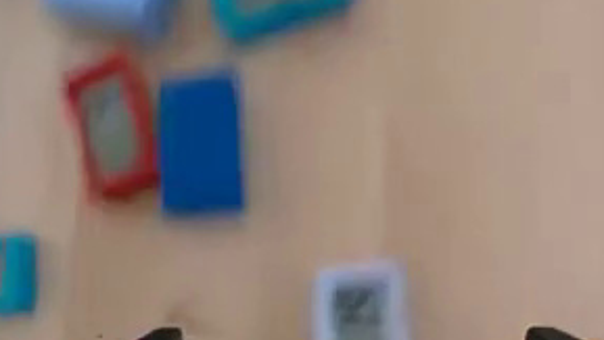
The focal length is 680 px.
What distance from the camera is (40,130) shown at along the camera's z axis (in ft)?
1.082

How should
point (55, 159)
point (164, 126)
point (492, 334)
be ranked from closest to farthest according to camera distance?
point (492, 334) → point (164, 126) → point (55, 159)

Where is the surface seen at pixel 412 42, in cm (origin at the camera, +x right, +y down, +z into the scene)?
(4.9, -5.6, 31.1)

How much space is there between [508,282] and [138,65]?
0.644ft

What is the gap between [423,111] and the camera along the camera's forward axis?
30.0cm

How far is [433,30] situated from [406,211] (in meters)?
0.084

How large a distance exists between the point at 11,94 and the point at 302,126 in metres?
0.147

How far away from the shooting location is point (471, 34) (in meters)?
0.307

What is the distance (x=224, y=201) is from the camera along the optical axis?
0.941ft

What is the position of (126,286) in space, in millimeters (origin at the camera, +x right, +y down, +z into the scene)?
(-78, 52, 299)

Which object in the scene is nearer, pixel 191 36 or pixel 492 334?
pixel 492 334

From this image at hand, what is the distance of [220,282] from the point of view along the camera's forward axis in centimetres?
29.2

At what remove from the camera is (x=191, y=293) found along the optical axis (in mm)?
293

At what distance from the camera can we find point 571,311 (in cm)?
26.5

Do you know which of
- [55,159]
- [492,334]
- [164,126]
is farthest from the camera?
[55,159]

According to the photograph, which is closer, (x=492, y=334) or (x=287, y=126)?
(x=492, y=334)

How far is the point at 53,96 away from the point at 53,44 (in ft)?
0.092

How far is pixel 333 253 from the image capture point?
0.945 feet

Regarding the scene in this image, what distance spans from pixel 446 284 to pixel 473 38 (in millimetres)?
110

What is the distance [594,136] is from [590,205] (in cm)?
3.0

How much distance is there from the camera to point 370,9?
1.047ft

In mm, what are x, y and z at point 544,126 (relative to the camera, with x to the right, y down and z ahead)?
(102, -18, 289)

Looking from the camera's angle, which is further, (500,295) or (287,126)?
(287,126)
